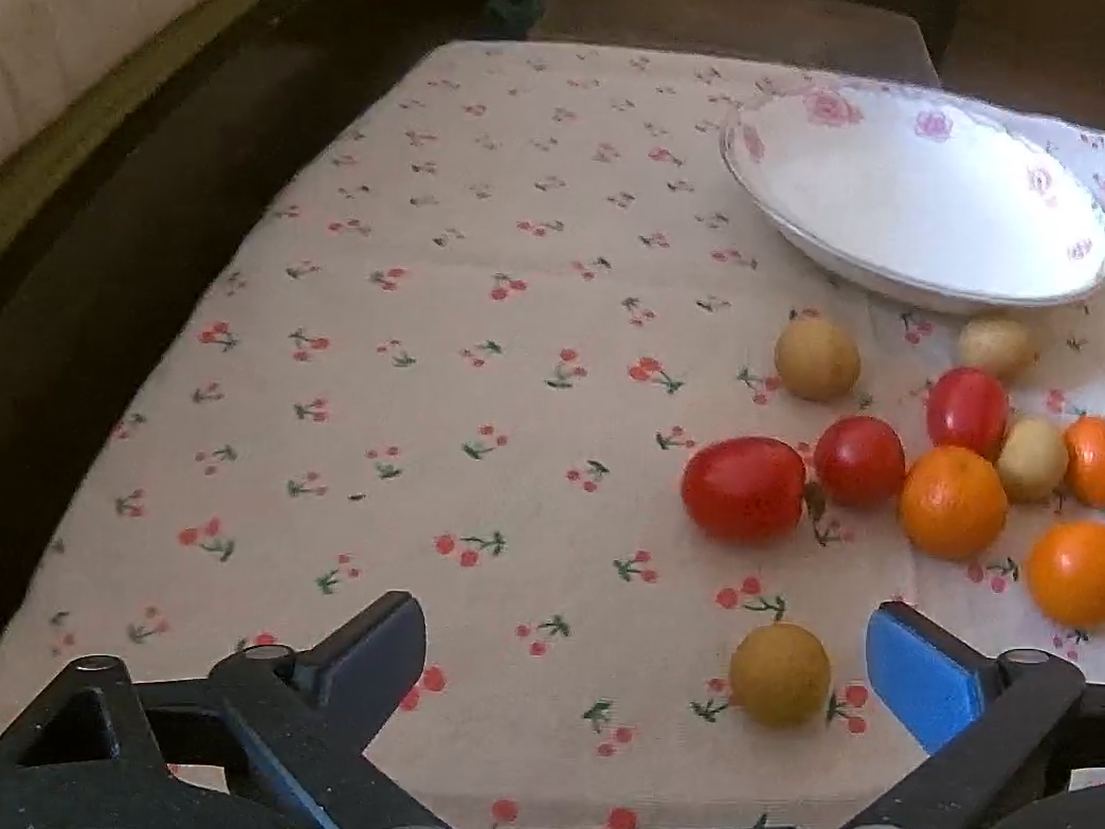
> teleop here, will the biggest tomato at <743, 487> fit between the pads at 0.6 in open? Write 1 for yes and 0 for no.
0
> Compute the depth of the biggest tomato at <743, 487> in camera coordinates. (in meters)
approx. 0.222 m
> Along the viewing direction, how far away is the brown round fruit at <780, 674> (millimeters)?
approx. 190 mm
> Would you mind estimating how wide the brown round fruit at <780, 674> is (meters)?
approx. 0.027 m
